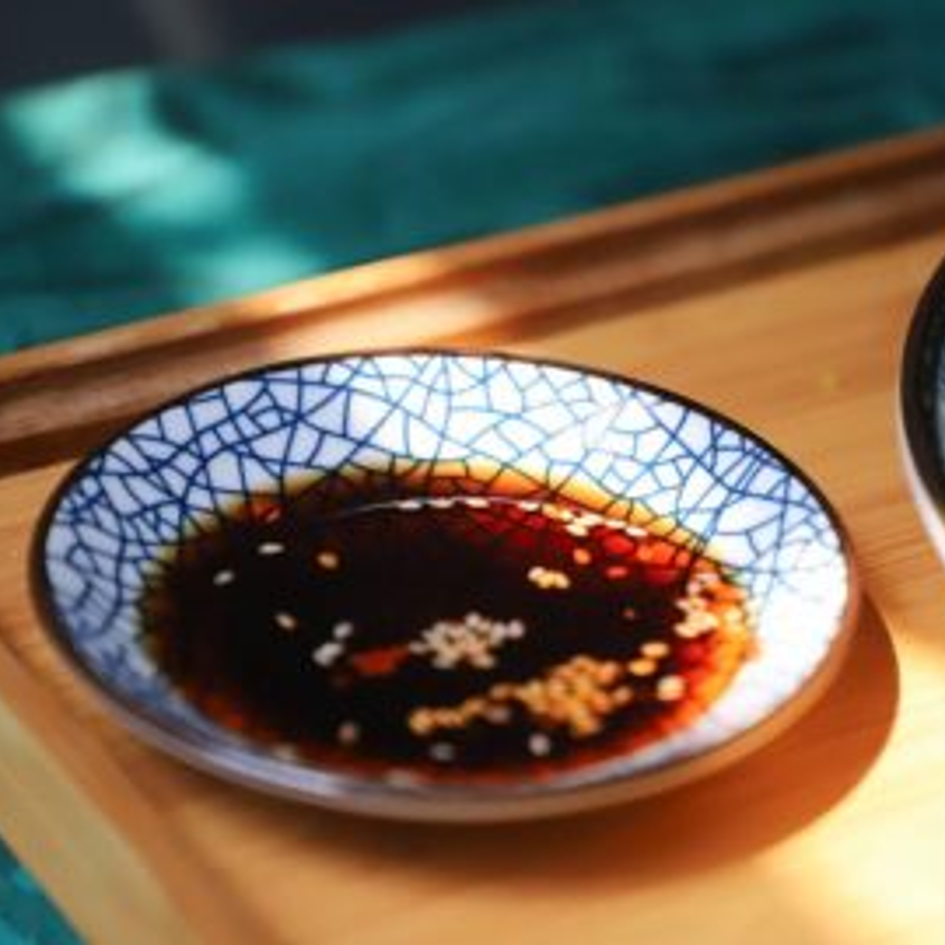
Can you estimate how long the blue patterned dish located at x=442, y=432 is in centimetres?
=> ~11 cm
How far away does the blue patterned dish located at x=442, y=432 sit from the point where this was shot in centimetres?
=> ~45 cm
